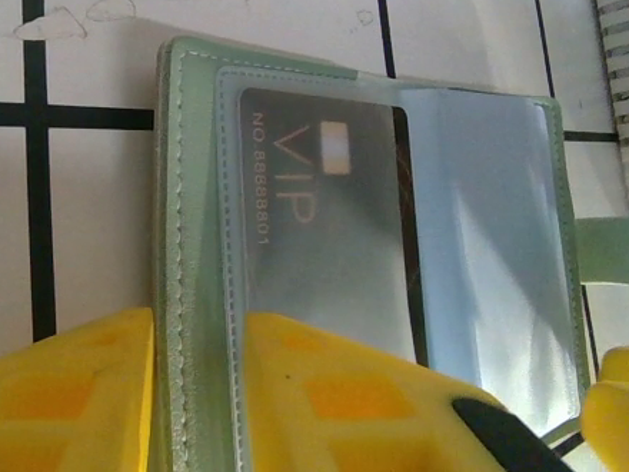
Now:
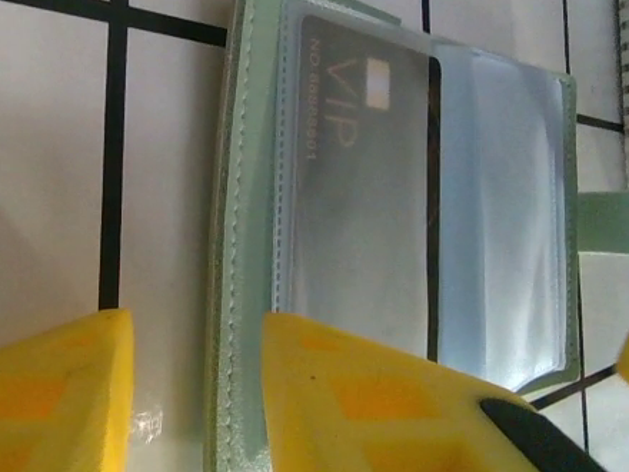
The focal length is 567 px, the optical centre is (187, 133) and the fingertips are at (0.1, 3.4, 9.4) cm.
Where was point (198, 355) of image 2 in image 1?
out of view
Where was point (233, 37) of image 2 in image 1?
[160, 127]
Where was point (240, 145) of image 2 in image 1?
[179, 243]
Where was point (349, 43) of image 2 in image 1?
[298, 110]
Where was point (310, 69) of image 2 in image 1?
[255, 146]
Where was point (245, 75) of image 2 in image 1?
[177, 166]
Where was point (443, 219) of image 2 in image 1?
[426, 280]
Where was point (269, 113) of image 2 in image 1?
[210, 203]
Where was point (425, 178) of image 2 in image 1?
[400, 240]
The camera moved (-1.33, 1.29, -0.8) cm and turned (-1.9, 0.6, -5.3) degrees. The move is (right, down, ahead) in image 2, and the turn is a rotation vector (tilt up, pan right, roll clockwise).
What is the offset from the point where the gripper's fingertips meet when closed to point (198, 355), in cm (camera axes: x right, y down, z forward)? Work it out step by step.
Same point in image 1: out of view, so can't triangulate
Estimated depth: about 10.7 cm
Right of the camera = (x - centre x) * depth / focal length = (198 - 187) * 10.7 / 567 = 0.2 cm
Down from the camera = (y - centre y) * depth / focal length = (355 - 133) * 10.7 / 567 = 4.2 cm
Offset = (right, down, depth) - fingertips = (0.2, 4.2, 10.7) - (0.1, 3.4, 9.4) = (0.1, 0.8, 1.3) cm
Between the fingers? maybe
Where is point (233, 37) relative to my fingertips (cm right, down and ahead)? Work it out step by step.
Same point in image 1: (160, 127)
Lens distortion: small
Without the rotation = (160, 127) rotated by (1.9, -0.6, 5.3) degrees = (156, 105)
Disparity in x = 156 - 233 = -77 px
Pixels from centre = 156 - 187 = -31 px
Depth = (focal length * move right - pixels from centre * move ahead) / disparity = (567 * (-1.33) - (-31) * (-0.8)) / (-77) = (-754.11 - 24.8) / (-77) = -778.91 / (-77) = 10.1 cm
Right of the camera = (x - centre x) * depth / focal length = (233 - 187) * 10.1 / 567 = 0.8 cm
Down from the camera = (y - centre y) * depth / focal length = (37 - 133) * 10.1 / 567 = -1.7 cm
Offset = (right, down, depth) - fingertips = (0.8, -1.7, 10.1) - (0.1, 3.4, 9.4) = (0.7, -5.1, 0.7) cm
Between the fingers? no
